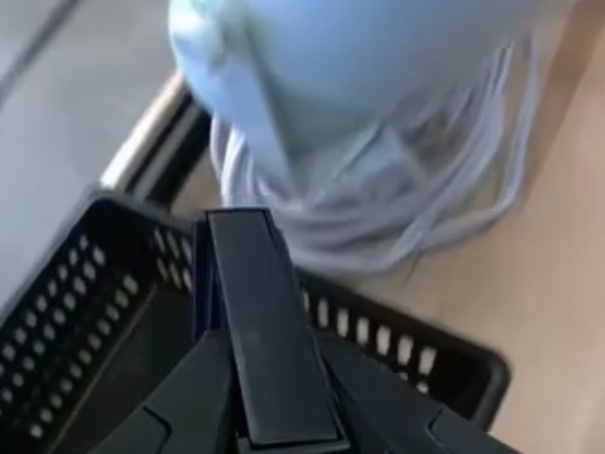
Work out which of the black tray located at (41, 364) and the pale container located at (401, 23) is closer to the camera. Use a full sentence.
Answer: Of the black tray located at (41, 364) and the pale container located at (401, 23), the camera is closer to the pale container.
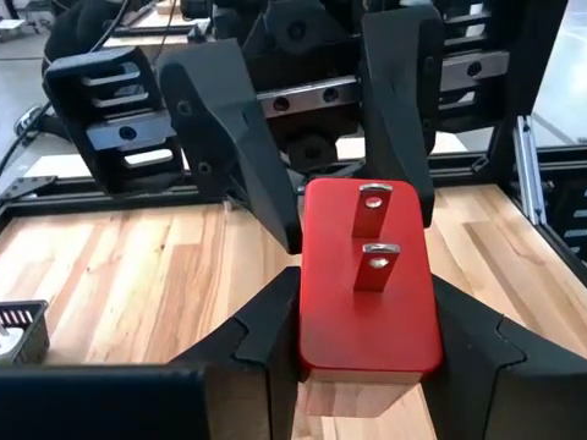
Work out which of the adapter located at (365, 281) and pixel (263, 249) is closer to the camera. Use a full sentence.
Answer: Of the adapter located at (365, 281) and pixel (263, 249), the camera is closer to the adapter located at (365, 281).
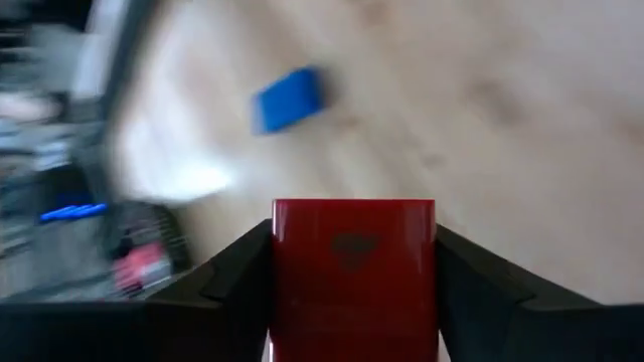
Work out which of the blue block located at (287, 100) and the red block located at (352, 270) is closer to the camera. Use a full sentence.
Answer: Of the blue block located at (287, 100) and the red block located at (352, 270), the camera is closer to the red block.
